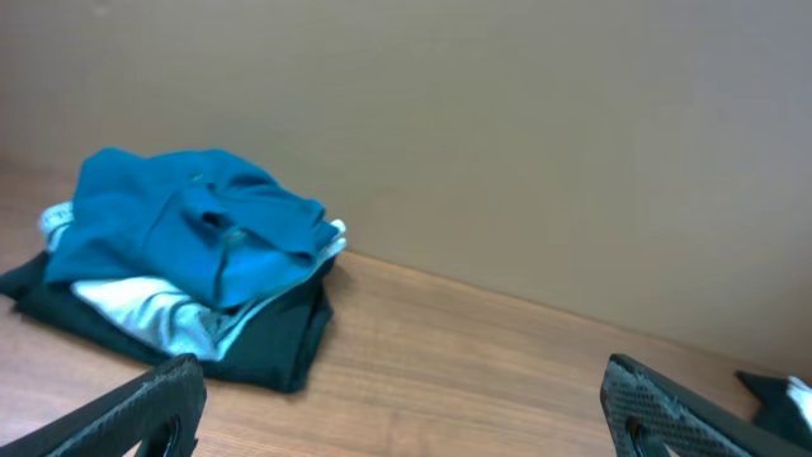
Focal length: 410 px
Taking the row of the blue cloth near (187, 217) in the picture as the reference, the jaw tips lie below it.
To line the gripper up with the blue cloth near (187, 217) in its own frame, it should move 22.3 cm to the left and 10.0 cm down.
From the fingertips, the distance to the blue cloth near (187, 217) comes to 39.2 cm.
